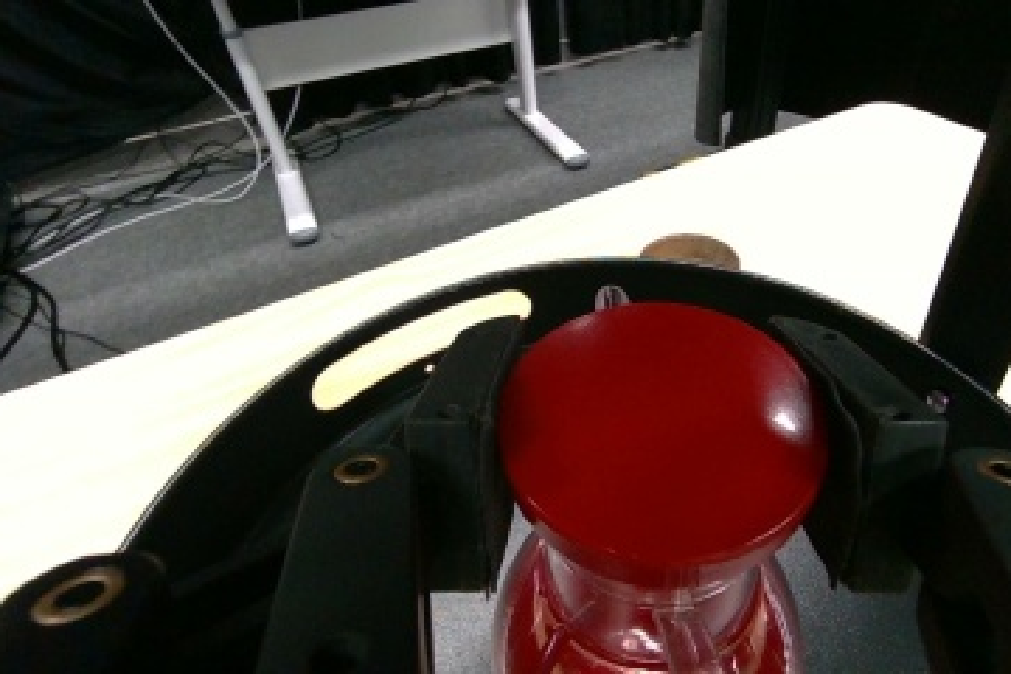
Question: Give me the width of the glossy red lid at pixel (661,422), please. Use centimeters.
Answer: 4.3

